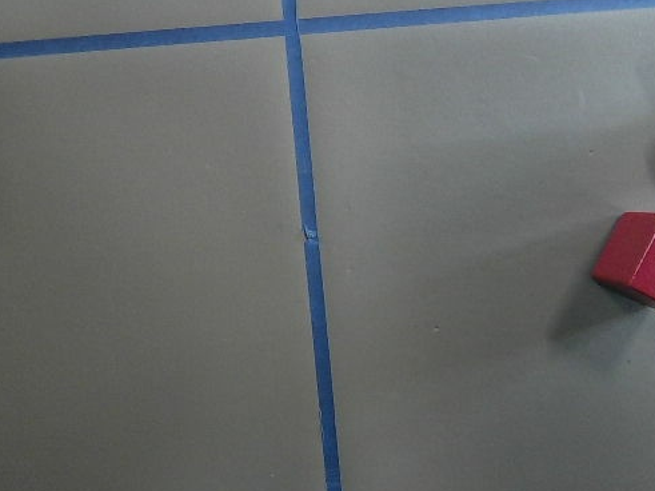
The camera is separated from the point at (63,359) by 40.1 centimetres.
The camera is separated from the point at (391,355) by 40.9 centimetres.
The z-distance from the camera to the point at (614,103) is 40.6 centimetres.
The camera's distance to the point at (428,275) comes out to 40.8 centimetres.
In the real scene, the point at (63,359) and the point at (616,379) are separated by 36.4 centimetres, point to point.
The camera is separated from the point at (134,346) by 40.3 centimetres.
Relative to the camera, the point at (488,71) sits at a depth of 40.2 centimetres.
